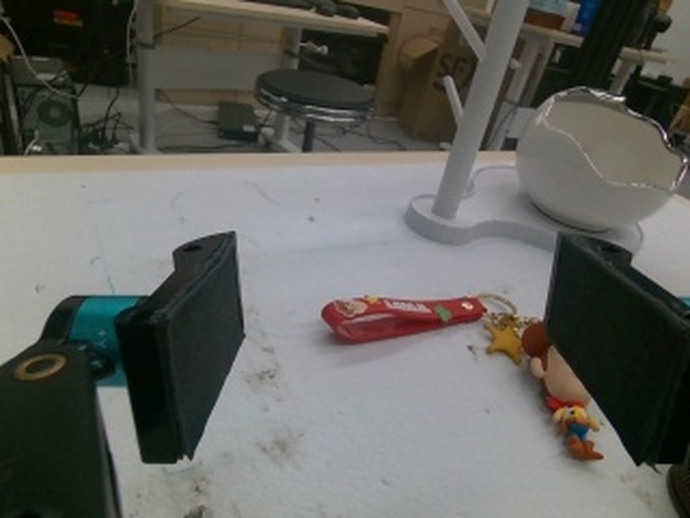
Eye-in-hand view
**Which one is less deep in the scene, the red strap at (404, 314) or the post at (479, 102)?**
red strap

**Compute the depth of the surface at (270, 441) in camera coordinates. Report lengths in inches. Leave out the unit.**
7.6

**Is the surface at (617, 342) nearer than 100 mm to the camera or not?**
Yes

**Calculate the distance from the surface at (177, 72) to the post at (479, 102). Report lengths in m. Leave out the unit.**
1.668

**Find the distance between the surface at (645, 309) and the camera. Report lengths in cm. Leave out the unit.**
7.5

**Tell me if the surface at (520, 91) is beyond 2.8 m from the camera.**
No

